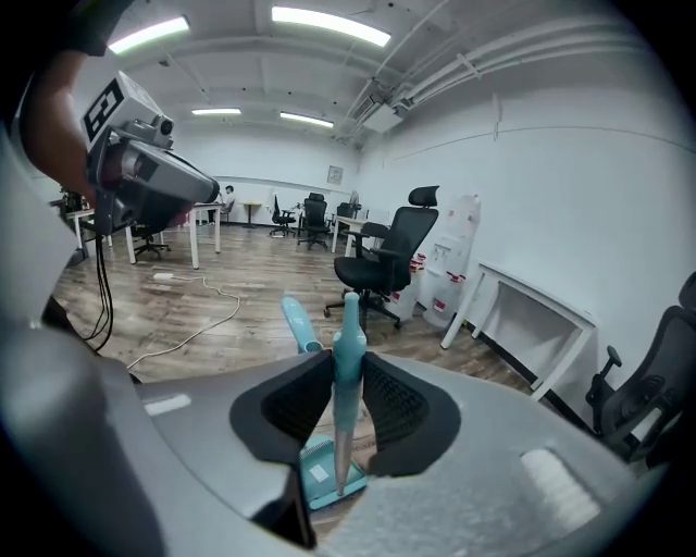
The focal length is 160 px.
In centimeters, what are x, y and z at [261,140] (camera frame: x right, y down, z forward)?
(-244.3, -379.6, 356.6)

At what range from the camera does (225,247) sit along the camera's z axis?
2.430 metres

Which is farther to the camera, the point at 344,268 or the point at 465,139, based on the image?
the point at 465,139

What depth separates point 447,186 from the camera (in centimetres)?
170.7

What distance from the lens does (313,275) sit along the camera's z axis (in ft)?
6.752

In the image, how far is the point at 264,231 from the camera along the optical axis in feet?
13.726

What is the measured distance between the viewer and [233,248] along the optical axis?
8.094ft

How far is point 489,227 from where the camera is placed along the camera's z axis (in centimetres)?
124.6

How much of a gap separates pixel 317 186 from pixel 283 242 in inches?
94.35

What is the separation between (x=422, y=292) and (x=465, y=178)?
1396 millimetres

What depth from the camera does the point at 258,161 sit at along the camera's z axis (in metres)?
3.798

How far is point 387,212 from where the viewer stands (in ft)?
8.289

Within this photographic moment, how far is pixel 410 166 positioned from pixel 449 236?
5.511 feet

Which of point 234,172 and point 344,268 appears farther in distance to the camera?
point 234,172

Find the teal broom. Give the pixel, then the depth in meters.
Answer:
[349, 325], 0.101 meters

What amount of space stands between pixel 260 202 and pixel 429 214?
15.773 ft

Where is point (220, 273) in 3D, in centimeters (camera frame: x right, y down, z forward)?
(-147.3, -1.0, 161.7)

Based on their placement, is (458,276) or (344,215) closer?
(458,276)
